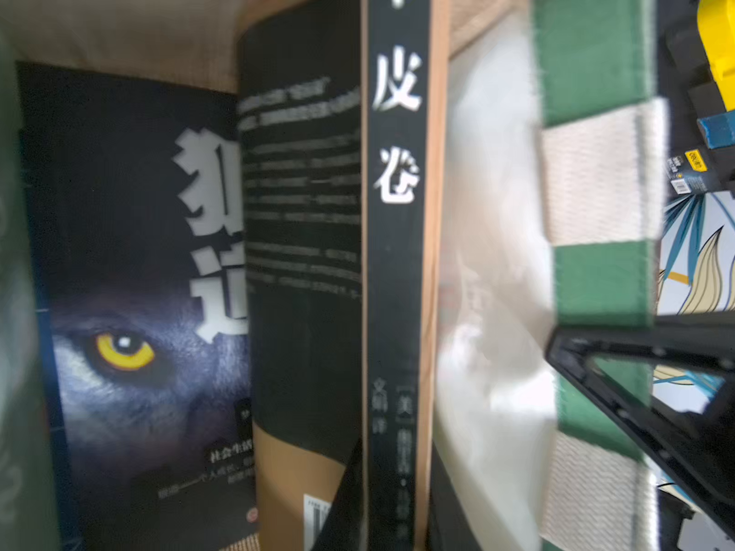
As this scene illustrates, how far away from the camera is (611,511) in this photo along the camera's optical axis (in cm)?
10.6

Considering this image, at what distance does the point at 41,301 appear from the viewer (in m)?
0.12

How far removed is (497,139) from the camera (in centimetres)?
10.4

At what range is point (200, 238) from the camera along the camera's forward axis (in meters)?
0.14

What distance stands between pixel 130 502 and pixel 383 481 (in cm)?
13.8

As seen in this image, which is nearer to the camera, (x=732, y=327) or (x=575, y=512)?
(x=732, y=327)

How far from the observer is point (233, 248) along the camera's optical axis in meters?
0.15

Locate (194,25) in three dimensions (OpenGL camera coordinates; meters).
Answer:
(-0.056, 0.076, -0.106)

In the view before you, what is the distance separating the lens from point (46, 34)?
10.6 centimetres

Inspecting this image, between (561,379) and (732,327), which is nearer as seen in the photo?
(732,327)

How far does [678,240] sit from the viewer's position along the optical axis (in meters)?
0.61

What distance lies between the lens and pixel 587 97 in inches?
3.46

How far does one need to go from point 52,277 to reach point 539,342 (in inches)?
7.17

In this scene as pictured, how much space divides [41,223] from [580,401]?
208 mm

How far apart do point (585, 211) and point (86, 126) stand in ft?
0.58

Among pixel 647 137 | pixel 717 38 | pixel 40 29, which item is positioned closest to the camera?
pixel 647 137

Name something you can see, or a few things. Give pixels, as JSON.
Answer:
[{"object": "black-and-tan scroll-cover book", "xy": [396, 239]}]

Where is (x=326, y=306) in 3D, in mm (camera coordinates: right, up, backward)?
(-12, -9, -99)
